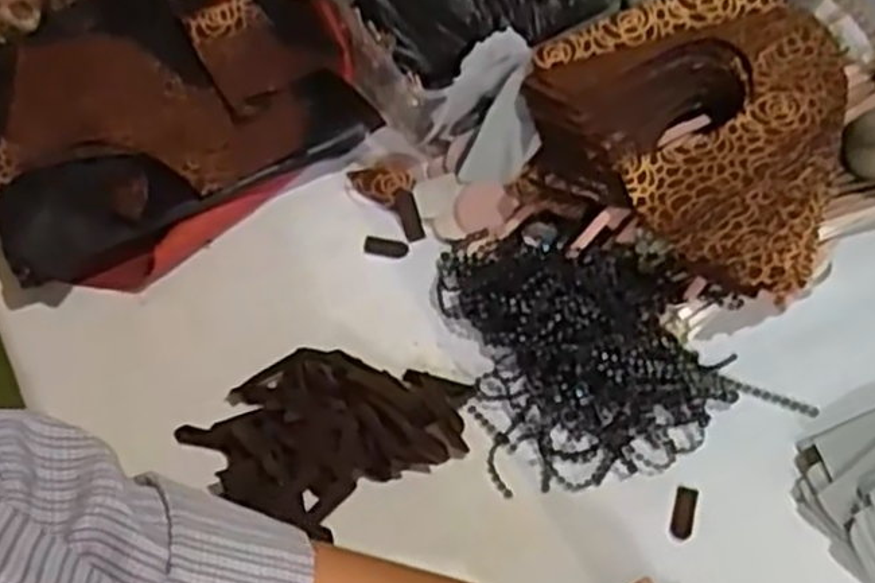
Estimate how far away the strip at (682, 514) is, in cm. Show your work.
Edge pixels: (689, 487), (678, 542)
Physical span ≈ 3.0 cm
Apparent span = √((689 - 678)² + (542 - 487)²) = 56 px
Focal length ≈ 950 px
Distance from the camera = focal length × physical span / apparent span = 950 × 3.0 / 56 = 50.9 cm
